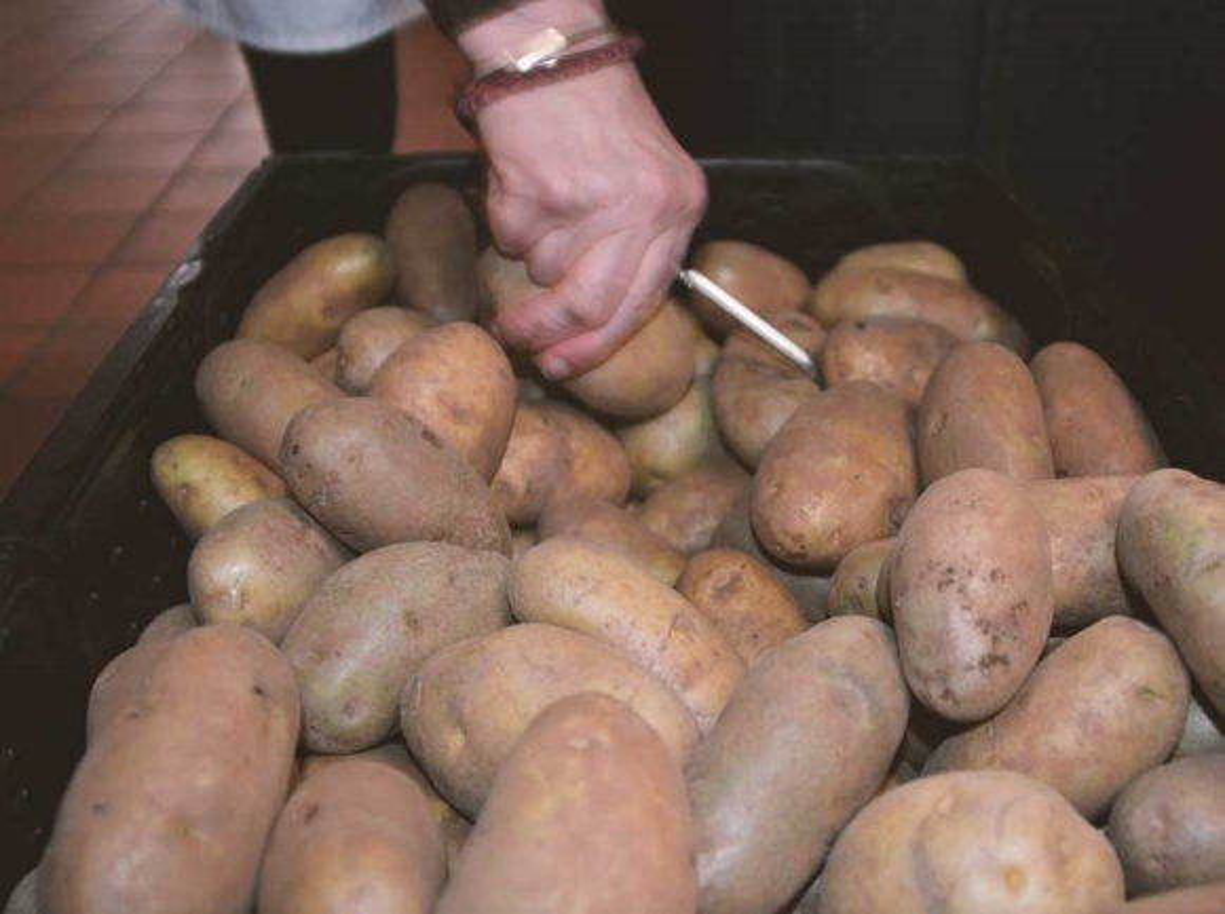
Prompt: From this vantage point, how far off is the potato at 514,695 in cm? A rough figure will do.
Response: 60 cm

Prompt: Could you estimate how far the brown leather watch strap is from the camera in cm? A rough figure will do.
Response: 74 cm

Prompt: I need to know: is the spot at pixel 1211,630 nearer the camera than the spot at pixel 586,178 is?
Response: yep

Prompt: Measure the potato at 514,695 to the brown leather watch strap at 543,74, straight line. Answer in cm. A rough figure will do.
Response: 26 cm

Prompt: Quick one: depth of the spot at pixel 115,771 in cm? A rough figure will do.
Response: 57 cm

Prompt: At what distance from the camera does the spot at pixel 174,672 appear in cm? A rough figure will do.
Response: 59 cm

